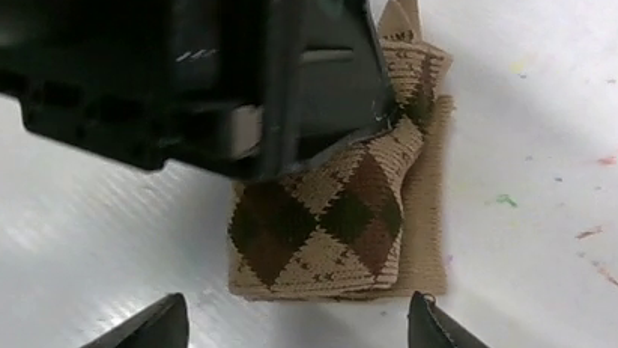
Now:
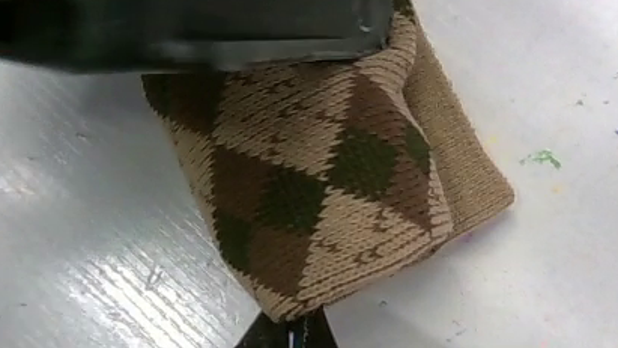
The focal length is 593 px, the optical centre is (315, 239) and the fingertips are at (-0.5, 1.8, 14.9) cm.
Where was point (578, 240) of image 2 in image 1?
[531, 262]
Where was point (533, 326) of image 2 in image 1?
[497, 329]
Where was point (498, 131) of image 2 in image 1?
[469, 181]
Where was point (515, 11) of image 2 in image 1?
[480, 90]
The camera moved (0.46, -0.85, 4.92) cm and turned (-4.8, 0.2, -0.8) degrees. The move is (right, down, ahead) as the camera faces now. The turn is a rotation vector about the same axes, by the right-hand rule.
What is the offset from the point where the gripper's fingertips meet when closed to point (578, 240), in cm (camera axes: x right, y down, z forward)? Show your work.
In image 1: (531, 262)
Lens distortion: small
Corrected for the turn = (531, 262) rotated by (4.8, -0.2, 0.8) degrees = (529, 215)
Disparity in x = 529 - 578 = -49 px
Pixels from centre = 529 - 315 = 214 px
Depth = (focal length * move right - pixels from centre * move ahead) / disparity = (593 * 0.46 - 214 * 4.92) / (-49) = (272.78 - 1052.88) / (-49) = -780.1 / (-49) = 15.9 cm
Right of the camera = (x - centre x) * depth / focal length = (578 - 315) * 15.9 / 593 = 7.1 cm
Down from the camera = (y - centre y) * depth / focal length = (240 - 239) * 15.9 / 593 = 0.0 cm
From the fingertips = (right, down, depth) - fingertips = (7.1, 0.0, 15.9) - (-0.5, 1.8, 14.9) = (7.6, -1.8, 1.0) cm
Between the fingers? no
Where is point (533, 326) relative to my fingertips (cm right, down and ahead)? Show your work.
In image 1: (497, 329)
Lens distortion: small
Corrected for the turn = (497, 329) rotated by (4.8, -0.2, 0.8) degrees = (492, 281)
Disparity in y = 281 - 326 = -45 px
Pixels from centre = 281 - 239 = 42 px
Depth = (focal length * move down - pixels from centre * move ahead) / disparity = (593 * (-0.85) - 42 * 4.92) / (-45) = (-504.05 - 206.64) / (-45) = -710.69 / (-45) = 15.8 cm
Right of the camera = (x - centre x) * depth / focal length = (533 - 315) * 15.8 / 593 = 5.8 cm
Down from the camera = (y - centre y) * depth / focal length = (326 - 239) * 15.8 / 593 = 2.3 cm
From the fingertips = (right, down, depth) - fingertips = (5.8, 2.3, 15.8) - (-0.5, 1.8, 14.9) = (6.3, 0.5, 0.9) cm
Between the fingers? no
